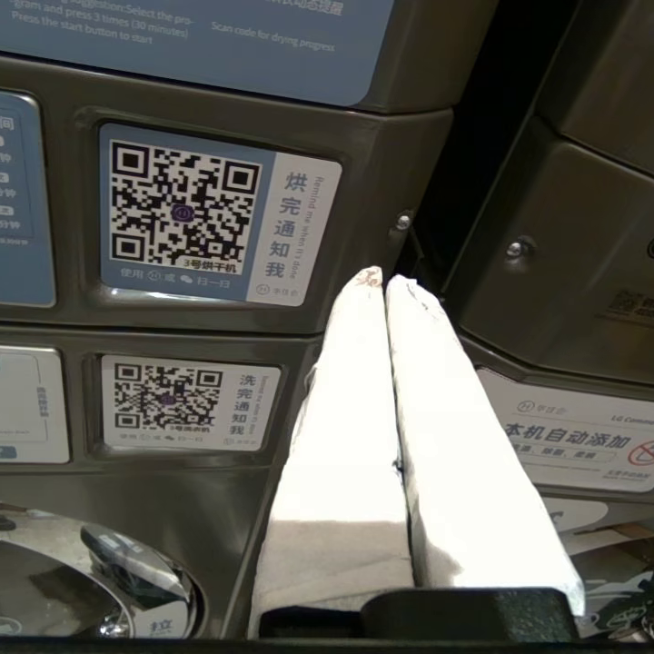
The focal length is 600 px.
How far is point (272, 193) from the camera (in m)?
0.262
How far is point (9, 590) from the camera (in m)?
0.541
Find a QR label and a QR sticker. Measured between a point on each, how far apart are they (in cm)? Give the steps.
QR label: at (193, 405), depth ≈ 36.1 cm
QR sticker: at (181, 192), depth ≈ 25.6 cm
Offset in the image plane ≈ 10.5 cm
Depth offset = 36.1 - 25.6 = 10.5 cm
Straight-line distance = √(offset in the image plane² + depth offset²) = √(10.5² + 10.5²) = 14.8 cm
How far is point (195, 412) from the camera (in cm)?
36.7
